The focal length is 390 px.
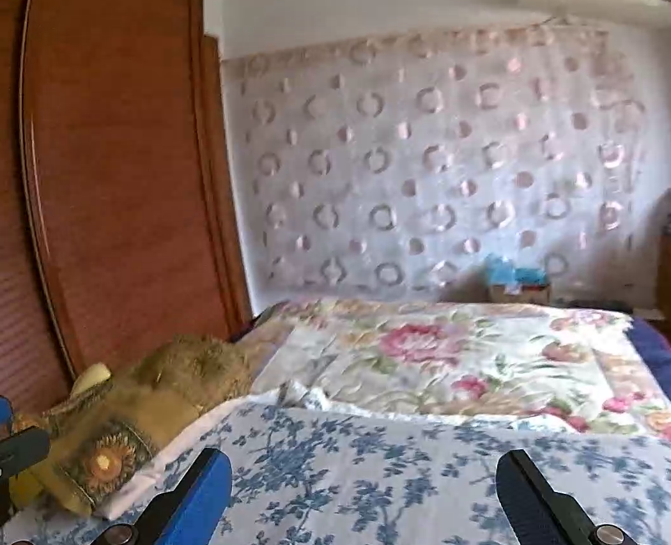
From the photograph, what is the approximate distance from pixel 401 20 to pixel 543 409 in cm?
198.0

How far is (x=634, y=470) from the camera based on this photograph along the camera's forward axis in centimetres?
25.9

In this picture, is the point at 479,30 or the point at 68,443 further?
the point at 479,30

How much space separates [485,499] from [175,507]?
29.0 cm

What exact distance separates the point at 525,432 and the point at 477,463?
0.247 feet

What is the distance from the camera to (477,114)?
1804 mm

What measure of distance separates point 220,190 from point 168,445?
3.828ft

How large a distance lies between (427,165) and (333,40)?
89.2cm

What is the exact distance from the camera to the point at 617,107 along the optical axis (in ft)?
4.987

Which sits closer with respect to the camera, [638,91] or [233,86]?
[638,91]

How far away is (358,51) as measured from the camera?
1905 millimetres

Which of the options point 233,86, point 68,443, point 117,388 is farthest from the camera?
point 233,86

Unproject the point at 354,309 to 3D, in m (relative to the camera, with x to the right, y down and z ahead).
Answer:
(0.073, 0.139, 1.483)

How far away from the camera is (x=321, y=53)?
1.972 m

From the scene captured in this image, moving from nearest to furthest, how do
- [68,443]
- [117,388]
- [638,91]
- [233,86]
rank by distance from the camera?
[68,443] < [117,388] < [638,91] < [233,86]

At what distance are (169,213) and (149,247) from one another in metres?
0.140

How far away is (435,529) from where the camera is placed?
0.830ft

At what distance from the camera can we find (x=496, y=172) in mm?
1850

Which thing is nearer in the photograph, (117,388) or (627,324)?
(117,388)

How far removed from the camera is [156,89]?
3.451ft

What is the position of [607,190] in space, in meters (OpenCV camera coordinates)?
(1.358, -0.491, 1.645)

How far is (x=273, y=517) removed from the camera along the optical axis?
28.2 cm

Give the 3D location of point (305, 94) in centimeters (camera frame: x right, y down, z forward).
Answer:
(-18.0, -101.0, 205.5)
